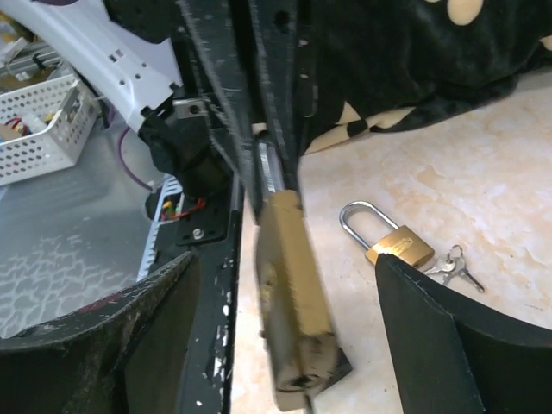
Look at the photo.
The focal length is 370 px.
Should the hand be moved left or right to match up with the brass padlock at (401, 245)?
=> My answer: right.
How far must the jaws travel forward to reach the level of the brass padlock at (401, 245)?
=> About 0.140 m along the axis.
